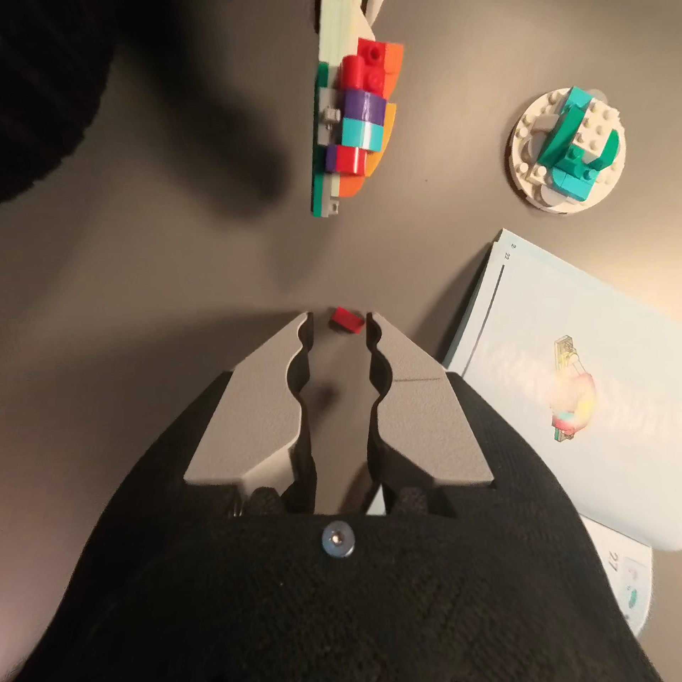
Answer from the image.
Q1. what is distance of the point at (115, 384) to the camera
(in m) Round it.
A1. 0.15

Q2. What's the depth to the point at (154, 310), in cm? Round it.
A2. 15

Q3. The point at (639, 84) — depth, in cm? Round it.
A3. 16

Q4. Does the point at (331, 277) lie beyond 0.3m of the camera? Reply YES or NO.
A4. NO

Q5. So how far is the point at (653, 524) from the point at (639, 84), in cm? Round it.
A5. 24

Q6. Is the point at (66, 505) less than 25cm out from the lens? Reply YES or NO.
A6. YES

